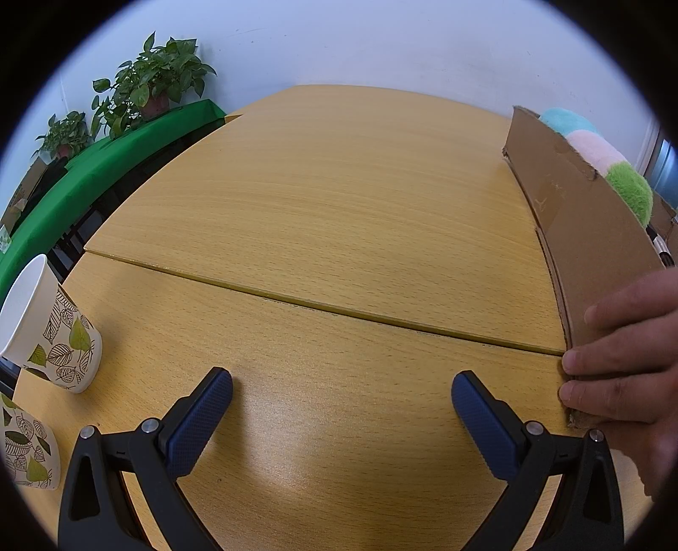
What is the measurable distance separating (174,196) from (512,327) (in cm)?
29.1

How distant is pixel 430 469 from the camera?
8.4cm

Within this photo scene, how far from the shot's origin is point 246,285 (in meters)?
0.14

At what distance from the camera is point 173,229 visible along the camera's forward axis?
173mm

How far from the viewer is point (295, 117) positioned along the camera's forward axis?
13.38 inches

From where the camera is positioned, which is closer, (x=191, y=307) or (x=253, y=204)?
(x=191, y=307)

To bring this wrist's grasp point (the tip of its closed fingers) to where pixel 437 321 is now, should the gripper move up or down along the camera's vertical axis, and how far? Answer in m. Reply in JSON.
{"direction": "up", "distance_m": 0.021}

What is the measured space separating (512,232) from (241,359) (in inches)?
8.11

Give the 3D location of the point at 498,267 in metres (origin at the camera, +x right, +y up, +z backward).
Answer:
(0.103, 0.018, -0.146)

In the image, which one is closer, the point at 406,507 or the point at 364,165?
the point at 406,507

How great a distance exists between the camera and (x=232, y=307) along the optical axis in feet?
0.43

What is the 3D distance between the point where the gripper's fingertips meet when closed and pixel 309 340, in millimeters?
22

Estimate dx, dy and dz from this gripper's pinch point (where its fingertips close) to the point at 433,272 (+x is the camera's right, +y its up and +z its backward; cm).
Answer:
(5.4, 4.7, -1.4)

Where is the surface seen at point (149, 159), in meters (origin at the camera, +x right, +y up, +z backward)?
(-0.624, 0.442, -0.597)

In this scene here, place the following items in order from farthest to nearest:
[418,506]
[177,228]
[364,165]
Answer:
[364,165], [177,228], [418,506]

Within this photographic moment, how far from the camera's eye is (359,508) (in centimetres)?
7.6

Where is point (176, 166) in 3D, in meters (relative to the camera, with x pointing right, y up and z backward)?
(-0.204, 0.159, -0.251)

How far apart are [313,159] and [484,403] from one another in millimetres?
244

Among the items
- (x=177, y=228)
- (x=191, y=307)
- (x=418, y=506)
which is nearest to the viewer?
(x=418, y=506)

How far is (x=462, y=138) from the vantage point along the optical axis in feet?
0.99

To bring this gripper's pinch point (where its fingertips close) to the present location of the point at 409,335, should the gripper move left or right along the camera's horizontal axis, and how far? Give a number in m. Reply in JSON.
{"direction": "right", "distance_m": 0.034}

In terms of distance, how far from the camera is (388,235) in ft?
0.53

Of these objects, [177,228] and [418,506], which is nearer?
[418,506]

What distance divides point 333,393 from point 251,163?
0.23 meters

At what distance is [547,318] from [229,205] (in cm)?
23.9

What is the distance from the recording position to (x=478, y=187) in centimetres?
20.9

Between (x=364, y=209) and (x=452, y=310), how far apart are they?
0.313ft
